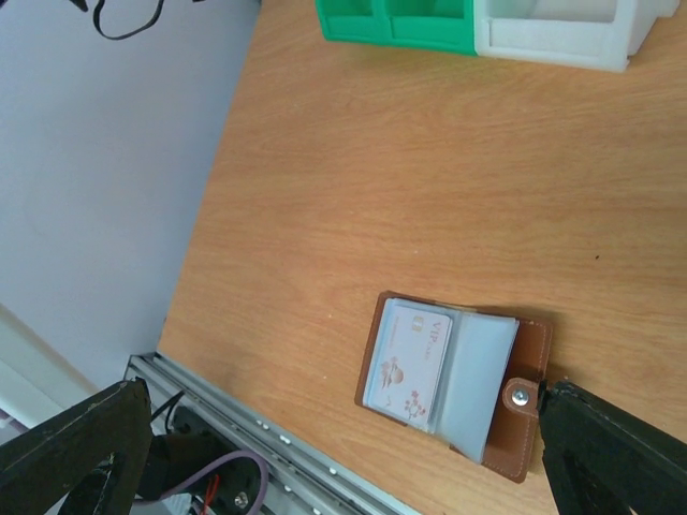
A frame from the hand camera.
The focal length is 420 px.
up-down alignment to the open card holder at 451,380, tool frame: down: 15.0 cm
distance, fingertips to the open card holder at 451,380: 24.2 cm
